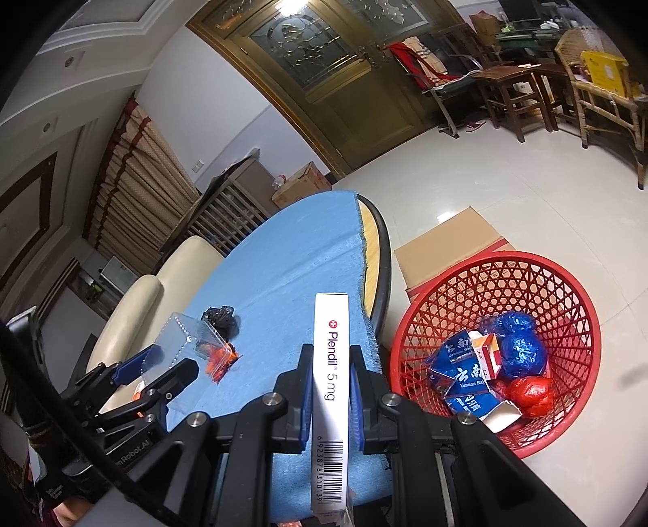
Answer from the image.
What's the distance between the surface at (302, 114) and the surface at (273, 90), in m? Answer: 0.41
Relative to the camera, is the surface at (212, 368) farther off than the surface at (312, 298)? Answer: No
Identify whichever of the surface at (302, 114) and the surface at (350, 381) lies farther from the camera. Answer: surface at (302, 114)
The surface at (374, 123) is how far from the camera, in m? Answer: 2.12
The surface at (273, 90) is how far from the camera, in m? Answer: 1.87
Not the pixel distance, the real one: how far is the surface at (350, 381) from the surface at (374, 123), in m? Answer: 2.67
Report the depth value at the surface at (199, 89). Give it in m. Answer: 1.77
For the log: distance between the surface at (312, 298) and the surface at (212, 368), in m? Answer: 0.20
